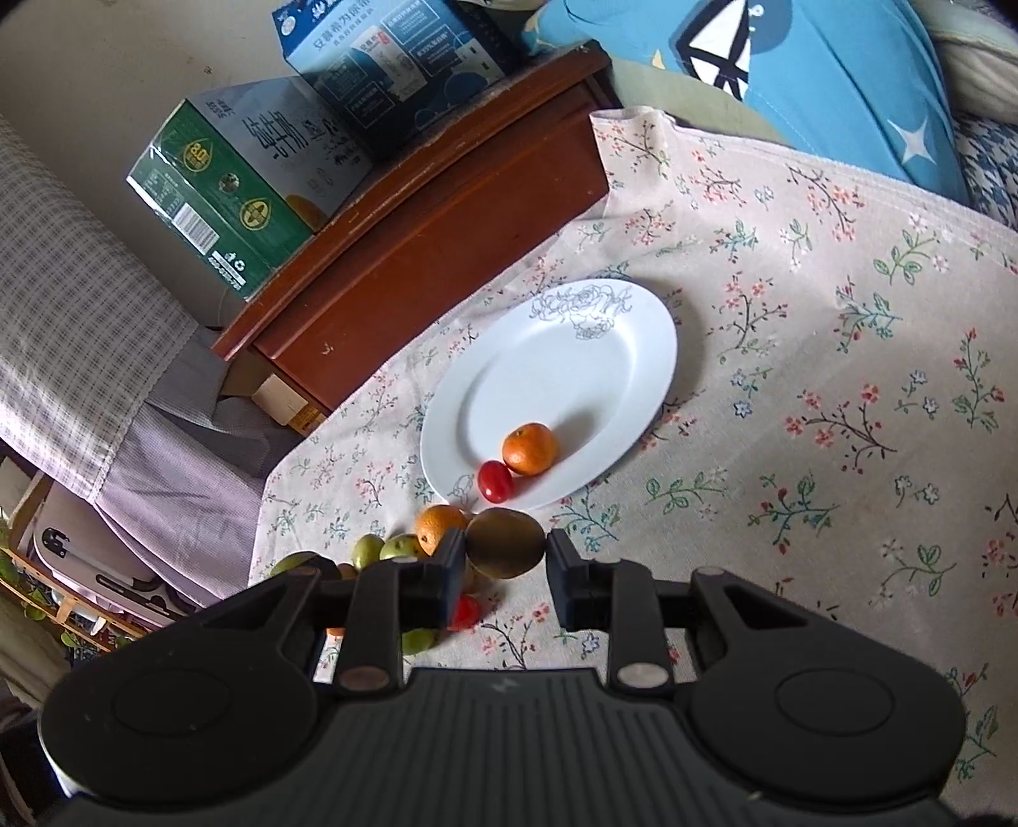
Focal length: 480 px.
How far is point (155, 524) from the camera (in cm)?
59.3
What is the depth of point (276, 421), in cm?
67.9
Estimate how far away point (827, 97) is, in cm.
13.5
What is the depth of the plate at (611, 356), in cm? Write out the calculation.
True size: about 19.0 cm
Edges: (456, 489), (652, 293)
Apparent size = sqrt((652 - 456)^2 + (489 - 293)^2) = 277 px
Distance = focal length * true size / apparent size = 480 * 19.0 / 277 = 32.9 cm
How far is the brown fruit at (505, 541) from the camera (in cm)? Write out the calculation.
True size: about 2.2 cm
Edges: (505, 508), (505, 579)
Apparent size = 579 - 508 = 71 px
Distance = focal length * true size / apparent size = 480 * 2.2 / 71 = 14.9 cm
